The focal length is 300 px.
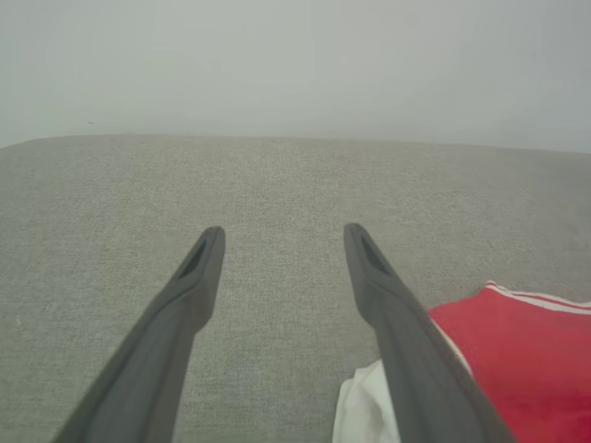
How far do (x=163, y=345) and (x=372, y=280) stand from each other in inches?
2.03

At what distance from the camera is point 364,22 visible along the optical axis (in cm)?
44.7

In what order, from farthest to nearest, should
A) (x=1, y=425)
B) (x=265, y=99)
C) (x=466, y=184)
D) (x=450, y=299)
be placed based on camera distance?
(x=265, y=99) > (x=466, y=184) > (x=450, y=299) > (x=1, y=425)

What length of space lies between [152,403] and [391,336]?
50 millimetres

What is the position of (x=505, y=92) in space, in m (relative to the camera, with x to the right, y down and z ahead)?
(0.386, -0.237, 0.534)

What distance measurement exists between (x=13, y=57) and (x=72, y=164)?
0.308 metres

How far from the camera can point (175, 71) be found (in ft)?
1.584

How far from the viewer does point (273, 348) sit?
18.7 cm

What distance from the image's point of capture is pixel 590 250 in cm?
26.1

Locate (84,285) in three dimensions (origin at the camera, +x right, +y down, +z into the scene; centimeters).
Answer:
(-14.8, 4.5, 21.2)

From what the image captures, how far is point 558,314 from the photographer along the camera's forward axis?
0.206m

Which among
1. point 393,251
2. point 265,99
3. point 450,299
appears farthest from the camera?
point 265,99

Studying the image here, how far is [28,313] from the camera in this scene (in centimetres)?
19.5

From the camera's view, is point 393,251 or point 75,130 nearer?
point 393,251

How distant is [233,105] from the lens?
20.72 inches

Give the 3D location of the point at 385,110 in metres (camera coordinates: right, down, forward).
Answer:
(0.164, -0.205, 0.547)

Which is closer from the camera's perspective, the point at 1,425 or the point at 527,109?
the point at 1,425

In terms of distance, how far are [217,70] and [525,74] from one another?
537 mm

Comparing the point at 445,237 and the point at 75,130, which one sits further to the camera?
the point at 75,130

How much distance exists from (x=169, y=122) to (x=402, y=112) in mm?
427

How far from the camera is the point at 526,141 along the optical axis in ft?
1.991

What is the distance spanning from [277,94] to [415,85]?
24.1 centimetres

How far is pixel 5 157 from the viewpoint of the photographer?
34.5cm
